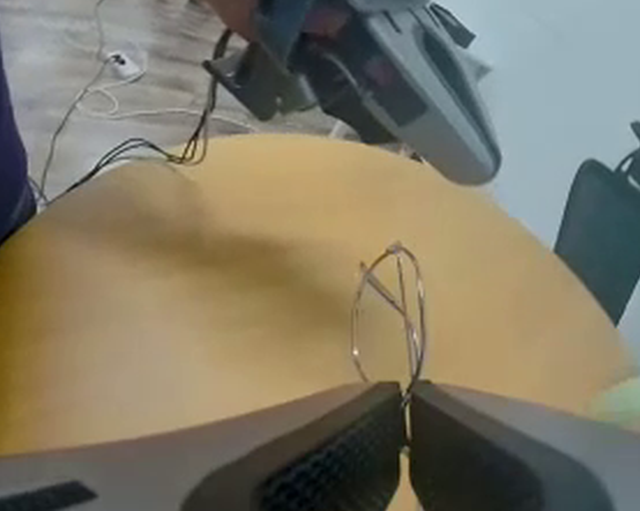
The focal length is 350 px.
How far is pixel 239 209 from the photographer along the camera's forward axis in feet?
1.349

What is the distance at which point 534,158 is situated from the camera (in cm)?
127.9

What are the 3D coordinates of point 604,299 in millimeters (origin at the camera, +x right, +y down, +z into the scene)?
(872, 162, 865)

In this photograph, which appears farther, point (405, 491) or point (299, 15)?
point (405, 491)

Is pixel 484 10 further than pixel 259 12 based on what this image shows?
Yes

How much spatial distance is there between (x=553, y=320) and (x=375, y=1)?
572 mm

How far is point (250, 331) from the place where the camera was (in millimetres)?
337

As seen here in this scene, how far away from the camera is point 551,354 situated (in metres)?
0.453

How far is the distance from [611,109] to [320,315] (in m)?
1.341

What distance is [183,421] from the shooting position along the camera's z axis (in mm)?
272

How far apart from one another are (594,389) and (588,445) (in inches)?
22.37

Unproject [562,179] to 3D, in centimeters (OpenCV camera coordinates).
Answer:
(97.1, -29.9, 116.5)

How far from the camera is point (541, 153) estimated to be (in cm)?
124.5

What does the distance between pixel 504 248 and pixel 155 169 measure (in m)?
0.554

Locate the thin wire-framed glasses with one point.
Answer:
[389, 317]

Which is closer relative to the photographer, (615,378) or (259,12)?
(259,12)

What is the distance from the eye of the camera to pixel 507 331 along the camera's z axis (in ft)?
1.486

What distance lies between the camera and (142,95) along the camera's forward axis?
1.622 m
